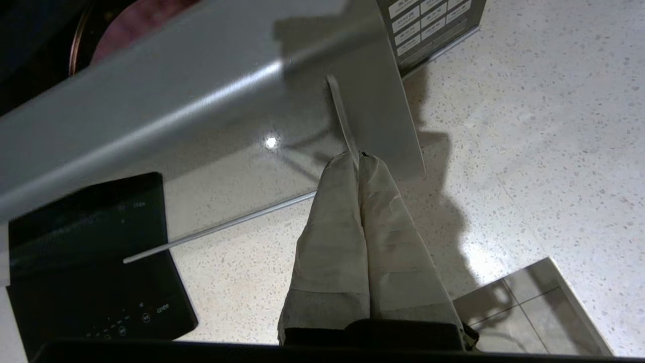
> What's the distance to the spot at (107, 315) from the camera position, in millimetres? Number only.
455
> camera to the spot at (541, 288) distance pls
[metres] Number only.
0.300
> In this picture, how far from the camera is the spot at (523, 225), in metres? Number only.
0.300
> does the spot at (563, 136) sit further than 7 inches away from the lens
Yep.
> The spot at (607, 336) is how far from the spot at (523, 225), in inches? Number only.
4.7
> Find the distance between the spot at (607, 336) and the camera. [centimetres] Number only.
28.6
